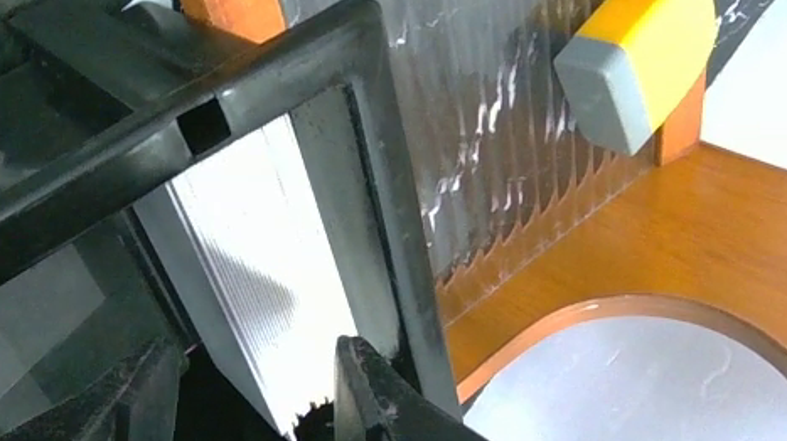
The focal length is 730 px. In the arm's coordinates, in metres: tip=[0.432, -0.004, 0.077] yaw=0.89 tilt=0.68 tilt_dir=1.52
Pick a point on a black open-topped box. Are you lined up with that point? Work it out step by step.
Black open-topped box: pixel (78, 174)
Going straight down, the gripper lands at: (231, 331)
Offset right in the image: about -0.035 m
Offset up in the image: about 0.051 m
Image right, in the arm's axes = (cos(yaw), sin(yaw)) = (cos(0.89), sin(0.89)) = (0.629, 0.777)
Image up, in the arm's axes = (-sin(yaw), cos(yaw)) = (-0.777, 0.629)
Move = offset right * image right + offset up * image up = -0.035 * (0.629, 0.777) + 0.051 * (-0.777, 0.629) = (-0.062, 0.005) m
New position = tip + move = (0.432, -0.004) + (-0.062, 0.005) = (0.370, 0.001) m
Distance to move = sqrt((-0.062)^2 + 0.005^2) = 0.062 m
Lined up (within 0.02 m)? 0.062 >= 0.02, so no
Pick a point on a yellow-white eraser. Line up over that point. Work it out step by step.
Yellow-white eraser: pixel (627, 51)
Going straight down, the gripper lands at: (231, 331)
Offset right in the image: about 0.151 m
Offset up in the image: about 0.037 m
Image right, in the arm's axes = (cos(yaw), sin(yaw)) = (cos(0.89), sin(0.89)) = (0.629, 0.777)
Image up, in the arm's axes = (-sin(yaw), cos(yaw)) = (-0.777, 0.629)
Move = offset right * image right + offset up * image up = 0.151 * (0.629, 0.777) + 0.037 * (-0.777, 0.629) = (0.066, 0.141) m
New position = tip + move = (0.432, -0.004) + (0.066, 0.141) = (0.498, 0.137) m
Distance to move = sqrt(0.066^2 + 0.141^2) = 0.156 m
Lined up before the move (within 0.02 m)? 0.156 >= 0.02, so no
